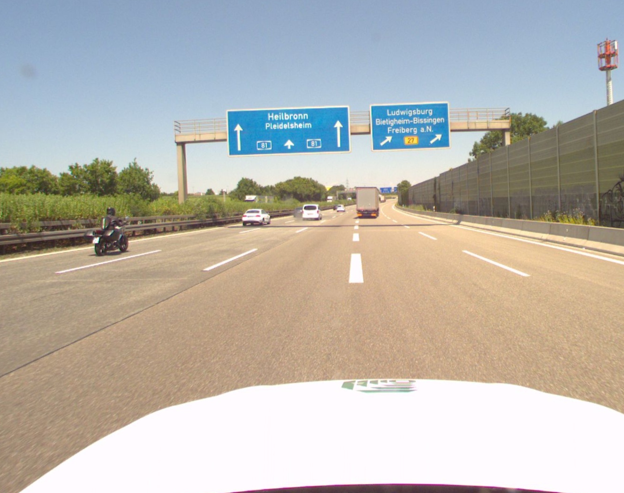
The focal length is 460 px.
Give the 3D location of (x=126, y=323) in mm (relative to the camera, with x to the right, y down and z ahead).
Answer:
(-2387, 980, 6553)

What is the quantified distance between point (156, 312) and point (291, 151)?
28.3 m

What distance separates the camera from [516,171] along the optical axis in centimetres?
2835

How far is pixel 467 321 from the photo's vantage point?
5906 mm

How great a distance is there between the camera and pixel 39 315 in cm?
732

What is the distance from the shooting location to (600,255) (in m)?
13.3

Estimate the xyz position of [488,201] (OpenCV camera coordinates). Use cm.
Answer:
(1442, -360, 3516)

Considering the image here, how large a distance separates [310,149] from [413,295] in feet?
90.4

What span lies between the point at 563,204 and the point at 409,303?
1863 centimetres

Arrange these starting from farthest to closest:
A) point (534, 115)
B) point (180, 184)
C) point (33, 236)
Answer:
point (534, 115), point (180, 184), point (33, 236)

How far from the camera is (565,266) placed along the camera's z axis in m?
10.9

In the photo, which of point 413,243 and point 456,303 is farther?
point 413,243

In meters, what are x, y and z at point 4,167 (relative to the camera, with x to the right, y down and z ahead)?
(-30.90, -8.30, 51.09)

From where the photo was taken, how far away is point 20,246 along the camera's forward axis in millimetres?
18885

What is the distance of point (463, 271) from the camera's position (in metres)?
10.6

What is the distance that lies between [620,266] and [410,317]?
26.4ft

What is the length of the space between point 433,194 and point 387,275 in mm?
57513

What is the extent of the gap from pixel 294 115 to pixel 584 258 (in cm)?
2543

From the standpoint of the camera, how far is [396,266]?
38.7 ft

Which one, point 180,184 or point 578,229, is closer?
point 578,229

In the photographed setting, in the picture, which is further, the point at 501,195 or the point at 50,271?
the point at 501,195

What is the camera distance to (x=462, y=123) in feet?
107

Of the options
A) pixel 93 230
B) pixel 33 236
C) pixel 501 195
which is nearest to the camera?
pixel 93 230
